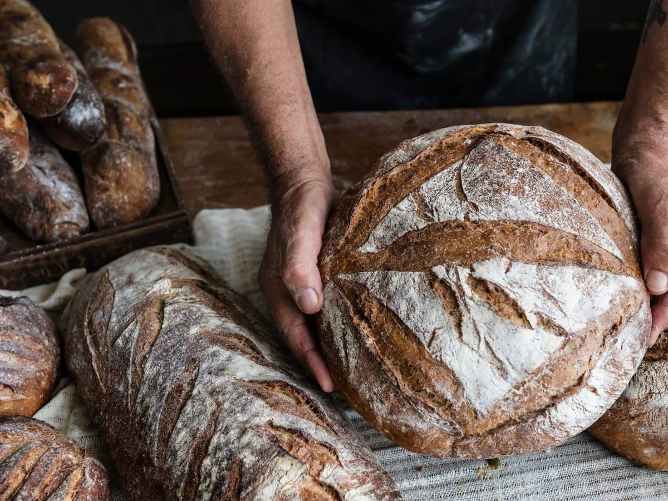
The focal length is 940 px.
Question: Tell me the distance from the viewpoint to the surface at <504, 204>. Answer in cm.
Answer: The camera sees the surface at <504, 204> at a depth of 86.3 centimetres.

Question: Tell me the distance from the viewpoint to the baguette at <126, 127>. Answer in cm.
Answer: The camera sees the baguette at <126, 127> at a depth of 116.2 centimetres.

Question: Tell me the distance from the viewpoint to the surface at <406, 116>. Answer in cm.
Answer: The camera sees the surface at <406, 116> at a depth of 135.5 centimetres.

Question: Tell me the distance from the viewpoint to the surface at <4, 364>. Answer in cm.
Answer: The camera sees the surface at <4, 364> at a depth of 93.5 centimetres.

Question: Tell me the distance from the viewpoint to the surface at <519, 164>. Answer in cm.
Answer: The camera sees the surface at <519, 164> at a depth of 88.2 centimetres.

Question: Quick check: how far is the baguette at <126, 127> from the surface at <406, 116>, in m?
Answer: The vector from the baguette at <126, 127> to the surface at <406, 116> has a length of 0.411 metres.

